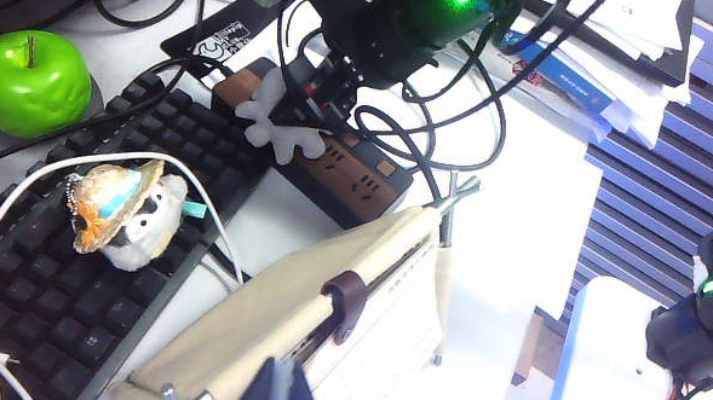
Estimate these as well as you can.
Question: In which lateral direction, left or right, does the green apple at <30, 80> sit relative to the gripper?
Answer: left

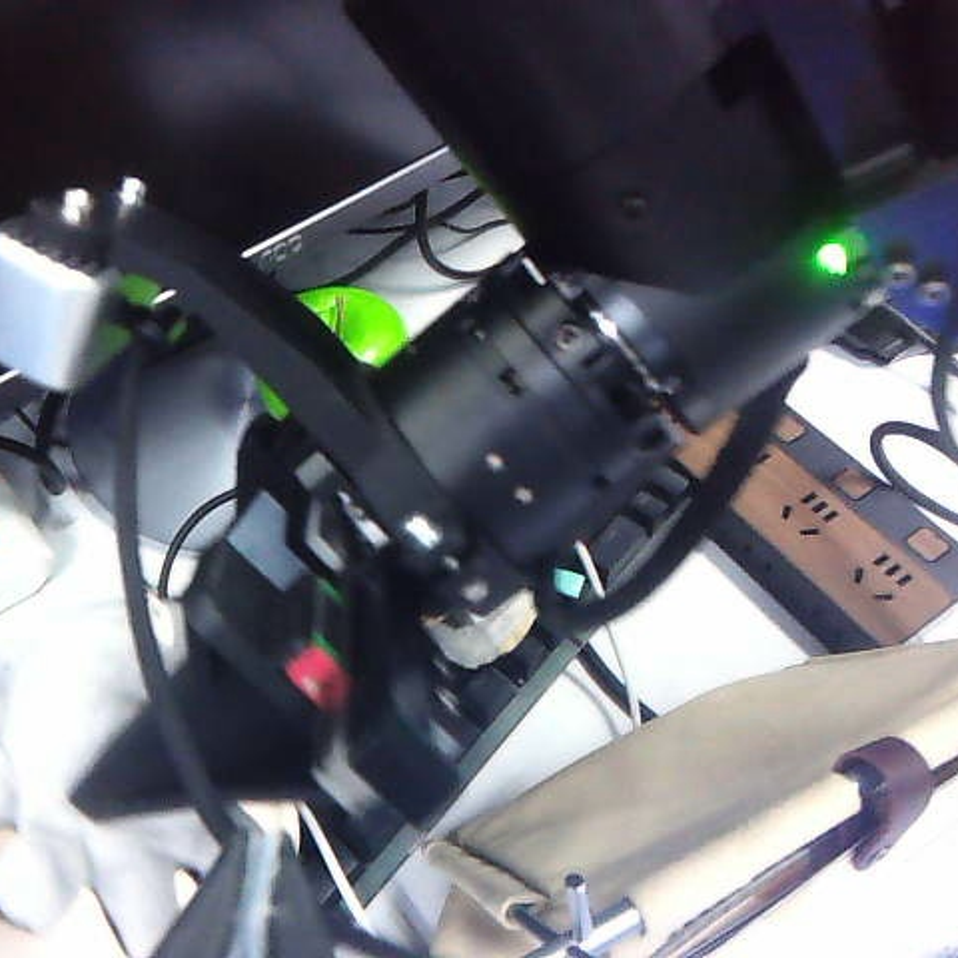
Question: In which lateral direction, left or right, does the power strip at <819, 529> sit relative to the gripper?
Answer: right

